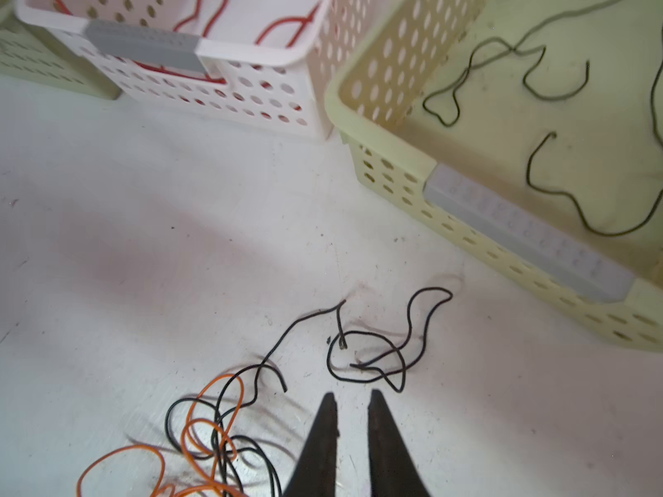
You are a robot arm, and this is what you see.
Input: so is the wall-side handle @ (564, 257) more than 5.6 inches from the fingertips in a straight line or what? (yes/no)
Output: No
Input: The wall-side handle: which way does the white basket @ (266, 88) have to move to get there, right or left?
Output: right
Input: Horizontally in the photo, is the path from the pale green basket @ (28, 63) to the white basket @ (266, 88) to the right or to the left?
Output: right
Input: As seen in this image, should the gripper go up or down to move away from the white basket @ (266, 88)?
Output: down
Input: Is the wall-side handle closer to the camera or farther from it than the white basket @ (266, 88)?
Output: closer
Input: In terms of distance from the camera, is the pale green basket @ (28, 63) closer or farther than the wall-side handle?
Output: farther
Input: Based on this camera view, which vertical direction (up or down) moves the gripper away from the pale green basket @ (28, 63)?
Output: down
